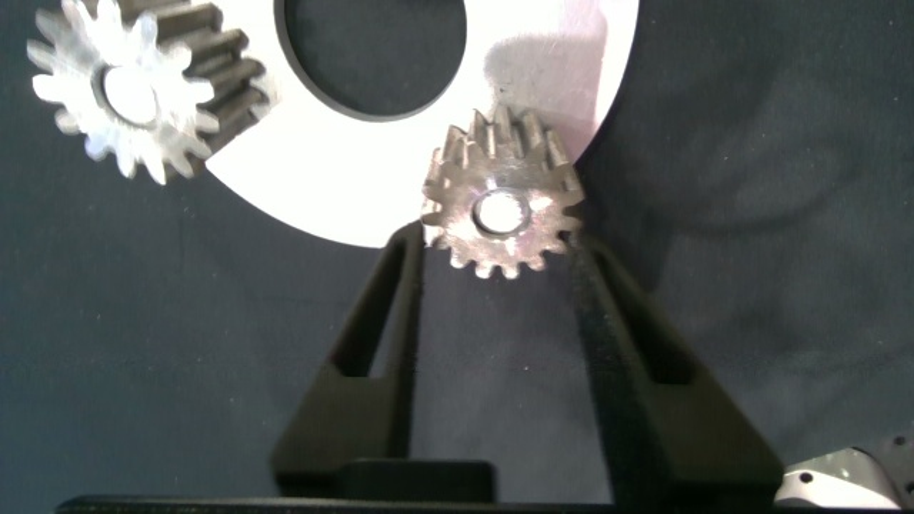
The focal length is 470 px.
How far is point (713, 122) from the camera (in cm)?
13.9
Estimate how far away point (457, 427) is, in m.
0.223
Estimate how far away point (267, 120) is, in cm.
13.8
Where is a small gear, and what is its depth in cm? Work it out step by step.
Location: (503, 186)
Endpoints: (423, 217), (574, 170)
Size in pixels = √((574 - 423)² + (217 - 170)²) = 158 px
Real size ≈ 4.0 cm
Depth = focal length · real size / size in pixels = 470 · 4.0 / 158 = 11.9 cm
